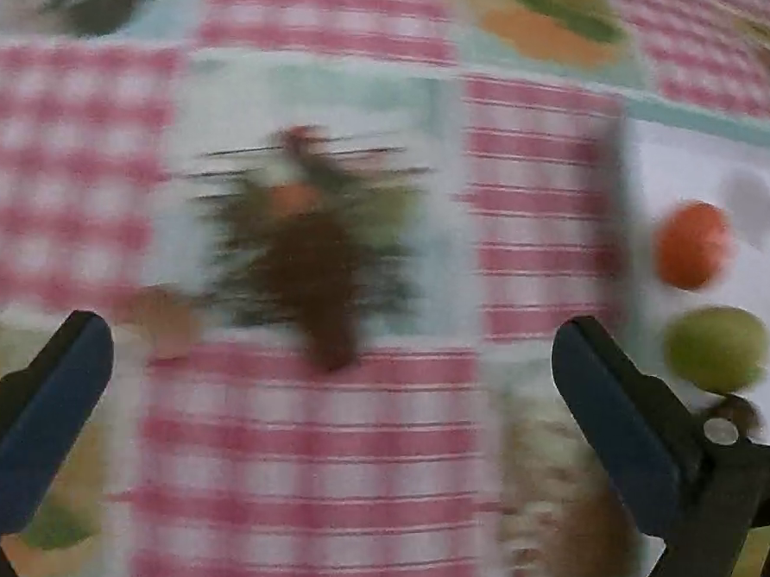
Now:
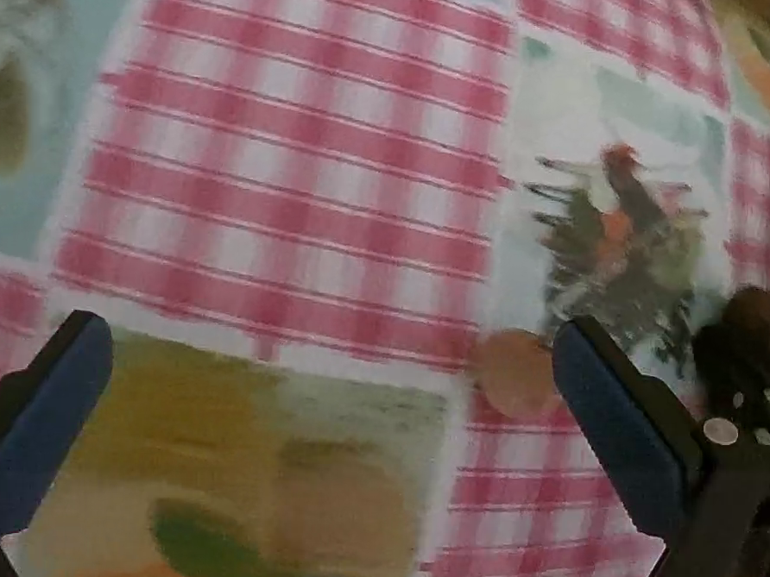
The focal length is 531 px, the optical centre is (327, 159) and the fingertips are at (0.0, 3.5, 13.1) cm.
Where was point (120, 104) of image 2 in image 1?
out of view
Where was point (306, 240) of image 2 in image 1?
[22, 236]
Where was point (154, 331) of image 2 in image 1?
out of view
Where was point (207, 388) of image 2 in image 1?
out of view
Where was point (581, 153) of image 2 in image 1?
[252, 140]
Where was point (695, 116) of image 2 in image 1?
[400, 82]
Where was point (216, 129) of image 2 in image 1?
out of view
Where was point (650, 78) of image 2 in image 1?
[342, 62]
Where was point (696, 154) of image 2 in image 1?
[405, 117]
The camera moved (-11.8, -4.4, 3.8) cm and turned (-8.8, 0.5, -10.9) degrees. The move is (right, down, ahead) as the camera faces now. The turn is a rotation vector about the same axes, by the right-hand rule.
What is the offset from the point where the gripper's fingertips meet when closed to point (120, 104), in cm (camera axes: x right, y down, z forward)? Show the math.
Match in image 1: out of view, so can't triangulate
Estimated depth ≈ 14.6 cm
Right of the camera ≈ -6.1 cm
Down from the camera ≈ -1.6 cm
From the fingertips = (right, down, depth) - fingertips = (-6.1, -1.6, 14.6) - (0.0, 3.5, 13.1) = (-6.1, -5.1, 1.5) cm
Between the fingers? no
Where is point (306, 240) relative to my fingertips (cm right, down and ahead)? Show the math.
Match in image 1: (22, 236)
Lens distortion: too large to triangulate
Estimated depth ≈ 14.5 cm
Right of the camera = (x - centre x) × depth / focal length = (306 - 327) × 14.5 / 531 = -0.6 cm
Down from the camera = (y - centre y) × depth / focal length = (240 - 159) × 14.5 / 531 = 2.2 cm
From the fingertips = (right, down, depth) - fingertips = (-0.6, 2.2, 14.5) - (0.0, 3.5, 13.1) = (-0.6, -1.3, 1.4) cm
Between the fingers? no
